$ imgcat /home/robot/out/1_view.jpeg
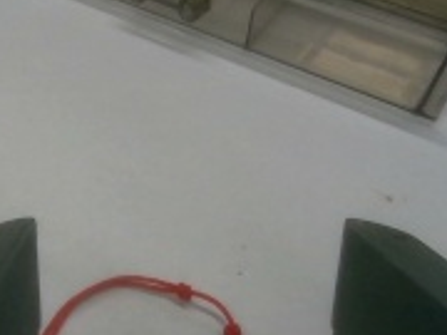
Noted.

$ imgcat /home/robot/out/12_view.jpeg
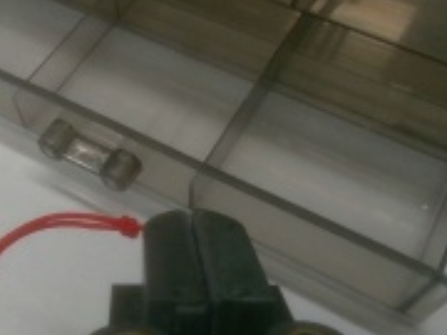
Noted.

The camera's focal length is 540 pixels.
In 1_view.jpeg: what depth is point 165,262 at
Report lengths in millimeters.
162 mm
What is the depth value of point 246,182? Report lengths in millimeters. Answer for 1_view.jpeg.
188 mm
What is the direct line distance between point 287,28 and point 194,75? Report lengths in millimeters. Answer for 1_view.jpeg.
40 mm
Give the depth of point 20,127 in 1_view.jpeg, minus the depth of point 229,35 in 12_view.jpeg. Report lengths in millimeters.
-34 mm
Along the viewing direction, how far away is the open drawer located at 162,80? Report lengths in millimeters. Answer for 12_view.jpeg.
219 mm
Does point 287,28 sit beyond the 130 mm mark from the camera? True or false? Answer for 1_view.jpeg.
True
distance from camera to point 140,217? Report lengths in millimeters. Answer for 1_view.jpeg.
172 mm
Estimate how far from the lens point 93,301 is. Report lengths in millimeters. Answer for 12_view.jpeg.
164 mm
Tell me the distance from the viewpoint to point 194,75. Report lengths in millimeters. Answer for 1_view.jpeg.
224 mm
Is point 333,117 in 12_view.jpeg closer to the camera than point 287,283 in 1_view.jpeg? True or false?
False
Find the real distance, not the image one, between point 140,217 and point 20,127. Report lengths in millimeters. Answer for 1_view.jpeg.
60 mm
